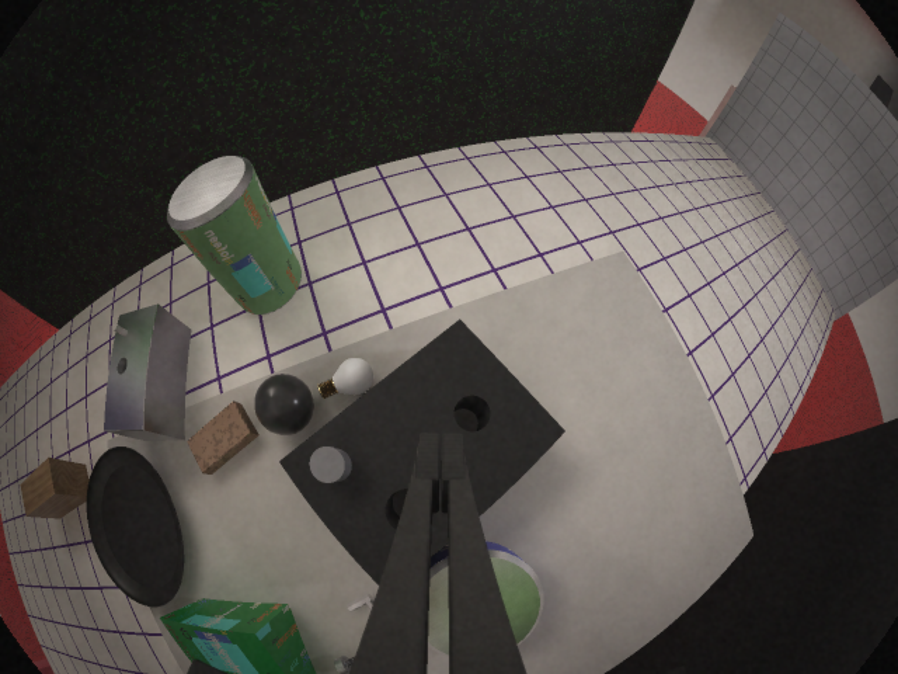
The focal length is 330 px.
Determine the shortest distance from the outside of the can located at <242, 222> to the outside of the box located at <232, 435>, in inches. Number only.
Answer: 3
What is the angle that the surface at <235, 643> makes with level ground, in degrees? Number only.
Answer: 19
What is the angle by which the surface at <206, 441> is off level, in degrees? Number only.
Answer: 0
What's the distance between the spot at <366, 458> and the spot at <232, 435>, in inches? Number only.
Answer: 4
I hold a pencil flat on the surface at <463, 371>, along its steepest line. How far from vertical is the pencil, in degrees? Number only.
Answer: 90
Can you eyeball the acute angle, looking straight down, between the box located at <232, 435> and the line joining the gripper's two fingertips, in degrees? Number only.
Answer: 42
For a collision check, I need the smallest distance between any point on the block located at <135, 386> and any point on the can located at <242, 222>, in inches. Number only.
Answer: 2
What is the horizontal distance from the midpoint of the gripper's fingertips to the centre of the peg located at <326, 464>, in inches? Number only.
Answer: 2
